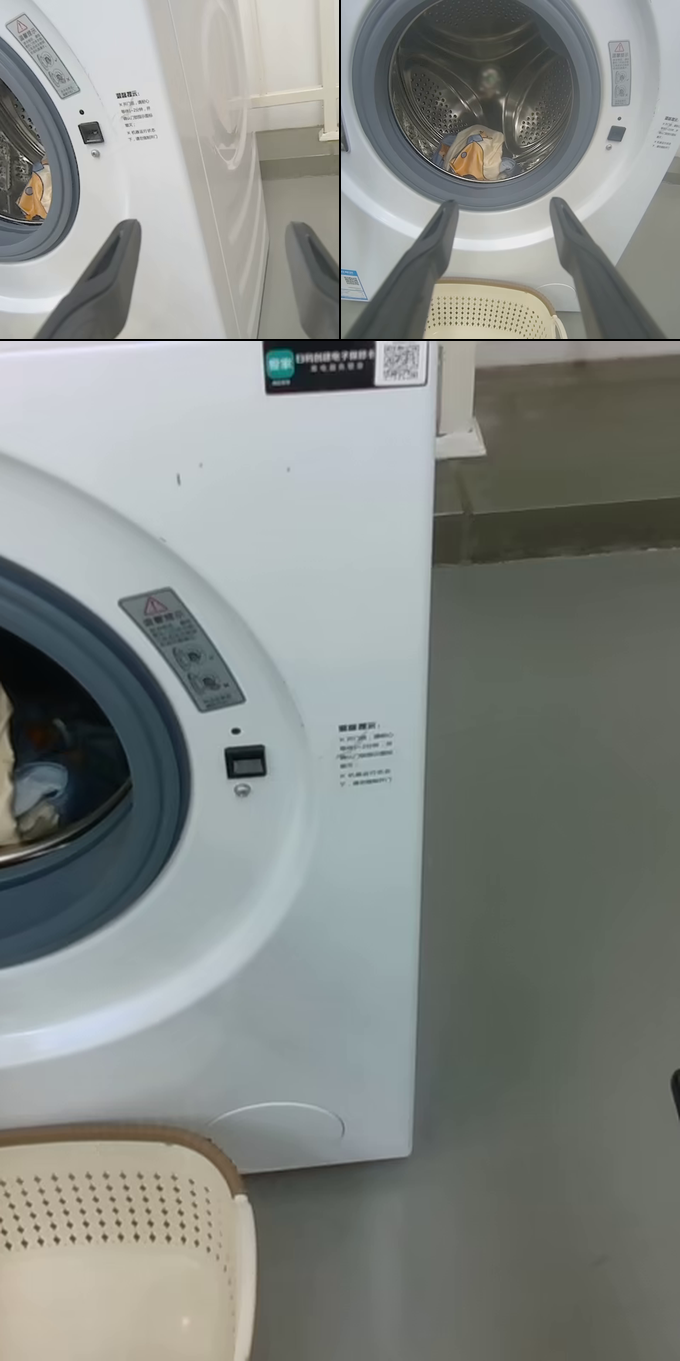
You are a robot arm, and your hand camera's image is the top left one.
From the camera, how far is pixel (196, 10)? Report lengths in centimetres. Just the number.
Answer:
38.3
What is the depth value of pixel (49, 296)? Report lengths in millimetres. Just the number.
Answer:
500
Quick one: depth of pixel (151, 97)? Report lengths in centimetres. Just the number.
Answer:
30.8
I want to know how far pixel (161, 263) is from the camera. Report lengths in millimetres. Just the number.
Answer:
390
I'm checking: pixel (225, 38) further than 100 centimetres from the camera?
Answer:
No
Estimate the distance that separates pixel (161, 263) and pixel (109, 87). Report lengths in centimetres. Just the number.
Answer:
19.0
